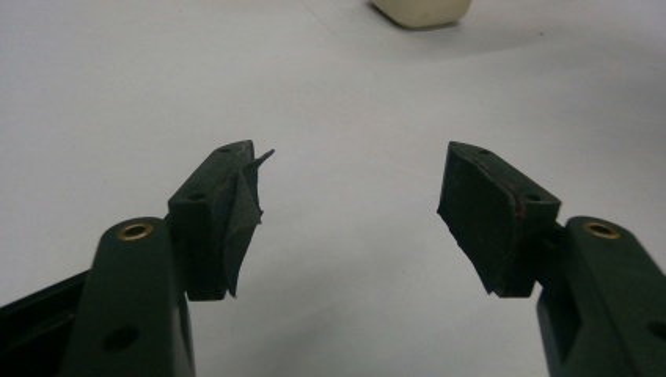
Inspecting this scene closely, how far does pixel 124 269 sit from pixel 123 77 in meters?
0.201

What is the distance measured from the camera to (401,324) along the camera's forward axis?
0.442 feet

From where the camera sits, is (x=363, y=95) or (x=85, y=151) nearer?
(x=85, y=151)

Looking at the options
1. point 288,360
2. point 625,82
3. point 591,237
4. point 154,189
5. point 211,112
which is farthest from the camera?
point 625,82

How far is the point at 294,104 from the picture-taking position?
0.218 metres

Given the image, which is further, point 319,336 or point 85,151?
point 85,151

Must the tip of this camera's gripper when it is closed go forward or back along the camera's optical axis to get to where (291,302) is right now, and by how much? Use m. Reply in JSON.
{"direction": "forward", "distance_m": 0.028}

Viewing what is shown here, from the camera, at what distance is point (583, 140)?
227 millimetres

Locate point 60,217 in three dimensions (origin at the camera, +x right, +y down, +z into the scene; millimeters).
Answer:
(-120, 13, 148)

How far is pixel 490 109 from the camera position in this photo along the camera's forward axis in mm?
240

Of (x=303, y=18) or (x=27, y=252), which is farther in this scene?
(x=303, y=18)

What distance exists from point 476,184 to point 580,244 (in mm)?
29

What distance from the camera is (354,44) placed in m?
0.278

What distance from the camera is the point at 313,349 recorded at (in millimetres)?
125

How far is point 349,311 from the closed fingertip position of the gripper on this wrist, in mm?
61

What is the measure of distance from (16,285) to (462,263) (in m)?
0.181

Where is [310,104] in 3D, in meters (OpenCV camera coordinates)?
(-0.015, -0.054, 0.220)

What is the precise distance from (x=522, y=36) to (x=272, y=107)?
264 mm

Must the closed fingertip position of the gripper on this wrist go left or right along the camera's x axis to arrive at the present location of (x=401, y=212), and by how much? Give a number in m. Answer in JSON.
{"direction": "right", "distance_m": 0.029}

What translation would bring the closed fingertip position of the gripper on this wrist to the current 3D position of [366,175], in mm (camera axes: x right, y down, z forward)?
(13, -3, 77)

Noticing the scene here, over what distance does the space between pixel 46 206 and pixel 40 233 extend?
15 millimetres

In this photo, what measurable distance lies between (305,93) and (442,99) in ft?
0.315

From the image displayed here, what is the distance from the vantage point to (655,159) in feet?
0.729

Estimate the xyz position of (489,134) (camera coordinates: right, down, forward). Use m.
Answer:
(0.101, -0.035, 0.220)

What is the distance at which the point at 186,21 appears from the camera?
0.901ft

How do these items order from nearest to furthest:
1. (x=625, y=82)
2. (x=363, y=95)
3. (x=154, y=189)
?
(x=154, y=189)
(x=363, y=95)
(x=625, y=82)

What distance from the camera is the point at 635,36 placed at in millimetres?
354
